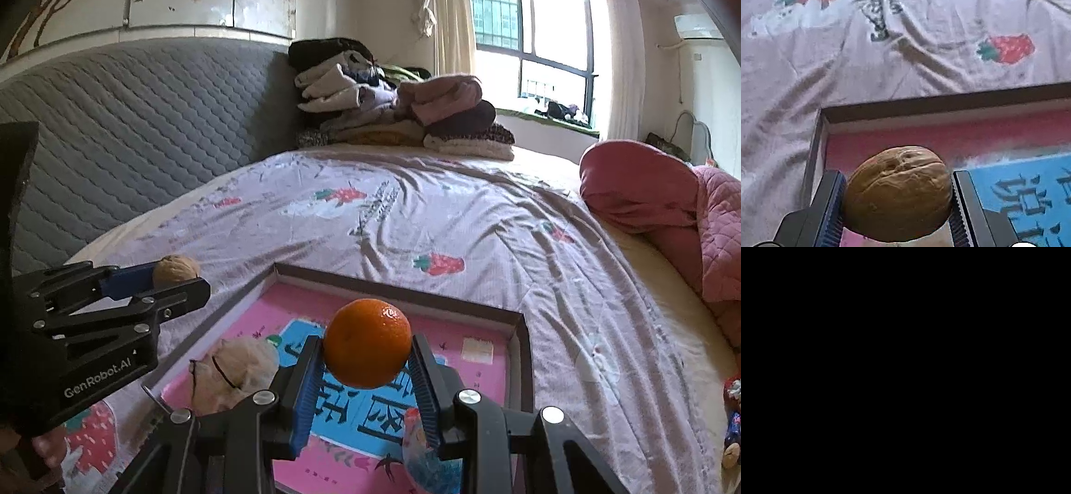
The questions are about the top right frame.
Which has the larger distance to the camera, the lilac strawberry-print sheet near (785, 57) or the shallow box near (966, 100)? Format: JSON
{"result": "lilac strawberry-print sheet"}
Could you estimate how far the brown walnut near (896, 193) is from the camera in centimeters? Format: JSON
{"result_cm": 10.0}
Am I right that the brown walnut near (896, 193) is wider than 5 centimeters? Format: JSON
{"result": false}
